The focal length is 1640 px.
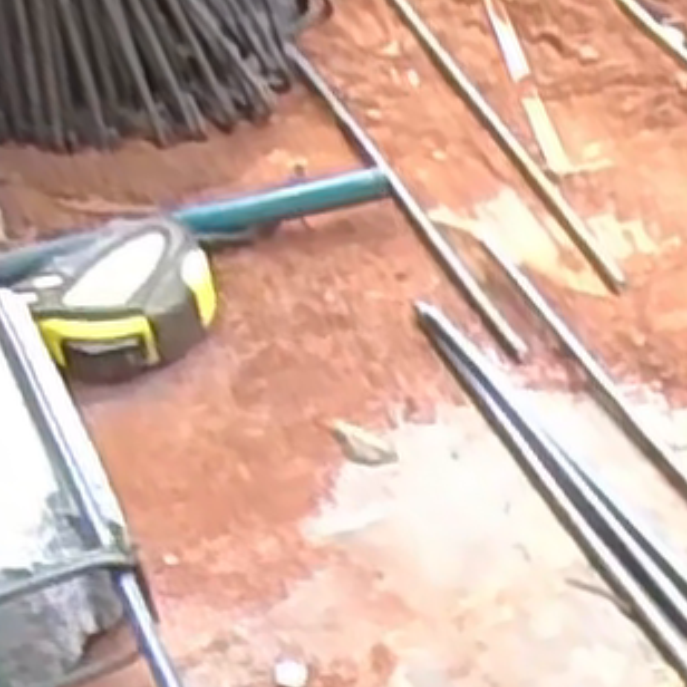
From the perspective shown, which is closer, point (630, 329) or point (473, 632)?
point (473, 632)

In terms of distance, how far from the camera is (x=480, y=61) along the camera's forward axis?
1.127 metres

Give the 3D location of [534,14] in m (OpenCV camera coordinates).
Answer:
(0.133, -0.230, 1.150)

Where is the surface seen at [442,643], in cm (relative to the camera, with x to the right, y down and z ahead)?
(4.5, 13.7, 74.8)

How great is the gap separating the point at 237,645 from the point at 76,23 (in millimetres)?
458

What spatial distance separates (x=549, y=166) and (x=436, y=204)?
74mm

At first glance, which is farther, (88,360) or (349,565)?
(88,360)

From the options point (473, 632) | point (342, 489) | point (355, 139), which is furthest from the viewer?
point (355, 139)

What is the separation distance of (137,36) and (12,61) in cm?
7.9

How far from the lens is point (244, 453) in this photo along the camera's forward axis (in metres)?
0.860

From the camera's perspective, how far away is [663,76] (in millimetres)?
1064

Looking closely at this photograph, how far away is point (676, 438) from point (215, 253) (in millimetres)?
308

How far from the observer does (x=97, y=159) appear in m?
1.051

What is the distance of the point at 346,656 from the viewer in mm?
743

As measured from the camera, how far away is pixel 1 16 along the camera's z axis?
1039 mm

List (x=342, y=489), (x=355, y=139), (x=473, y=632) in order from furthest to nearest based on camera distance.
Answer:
(x=355, y=139) > (x=342, y=489) > (x=473, y=632)

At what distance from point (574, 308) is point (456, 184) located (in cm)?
15.0

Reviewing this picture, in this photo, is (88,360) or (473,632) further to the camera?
(88,360)

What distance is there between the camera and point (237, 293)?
3.160 feet

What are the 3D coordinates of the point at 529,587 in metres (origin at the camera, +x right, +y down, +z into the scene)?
(0.086, 0.113, 0.757)

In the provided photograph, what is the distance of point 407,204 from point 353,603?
30.3 cm

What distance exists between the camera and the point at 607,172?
100.0cm

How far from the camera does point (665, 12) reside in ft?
3.663
